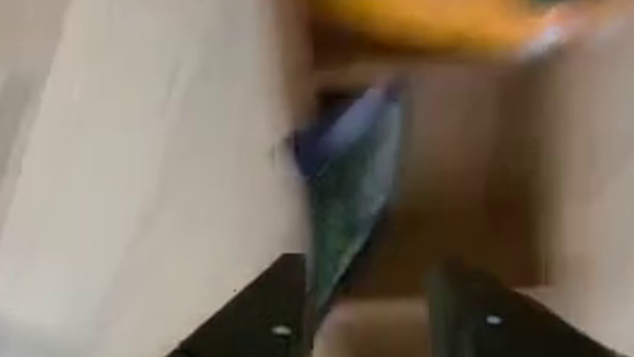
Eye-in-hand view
The range from the camera to point x=66, y=170 is 10.6 inches.
Relative to the camera, point x=304, y=39 sits at a depth of 8.0 inches.
Checking point x=288, y=20 against point x=273, y=189, the one with less depth is point x=288, y=20.
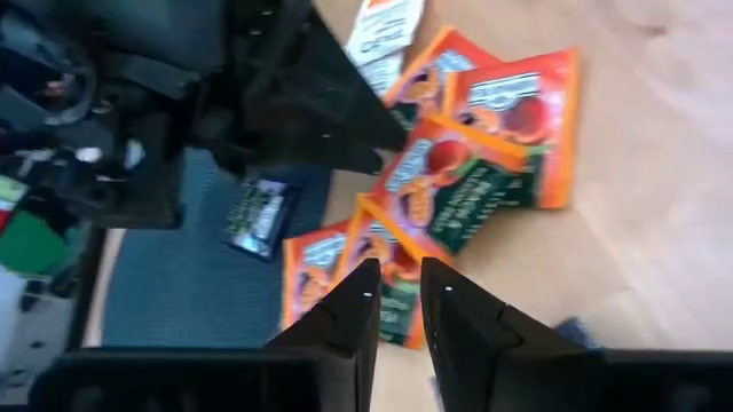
The range from the camera to point x=210, y=228 is 13.6 inches.
Relative to the camera, point x=475, y=92 sits at a depth of 7.4 inches.
